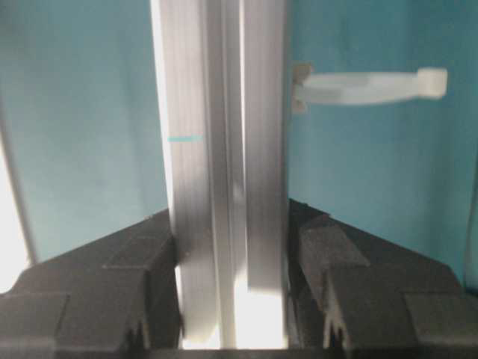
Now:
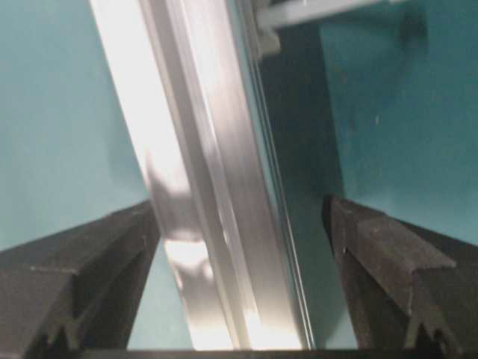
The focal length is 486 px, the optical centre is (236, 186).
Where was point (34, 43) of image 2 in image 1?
out of view
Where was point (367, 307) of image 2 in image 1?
on the gripper
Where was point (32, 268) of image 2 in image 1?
on the gripper
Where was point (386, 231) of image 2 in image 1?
on the gripper
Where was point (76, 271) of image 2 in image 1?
on the gripper
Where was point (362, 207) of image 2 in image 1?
on the gripper
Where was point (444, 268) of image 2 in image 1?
on the gripper
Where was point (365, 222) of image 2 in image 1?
on the gripper
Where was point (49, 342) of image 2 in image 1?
on the gripper
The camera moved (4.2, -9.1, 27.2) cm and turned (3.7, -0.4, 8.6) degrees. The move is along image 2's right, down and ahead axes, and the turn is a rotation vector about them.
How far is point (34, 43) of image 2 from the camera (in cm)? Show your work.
Match in image 1: out of view, so can't triangulate
Estimated depth ≈ 16.0 cm
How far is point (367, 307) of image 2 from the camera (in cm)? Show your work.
Match in image 1: it moves with the camera, so can't triangulate
Estimated depth ≈ 12.1 cm
